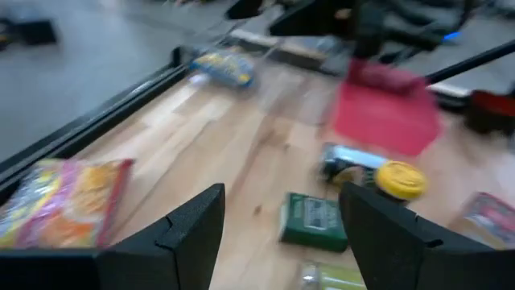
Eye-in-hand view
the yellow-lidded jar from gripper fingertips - 20.8 cm
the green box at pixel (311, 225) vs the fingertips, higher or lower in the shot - Lower
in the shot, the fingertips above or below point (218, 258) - Above
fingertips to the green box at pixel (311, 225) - Right by 5.0 cm / down by 13.4 cm / forward by 15.7 cm
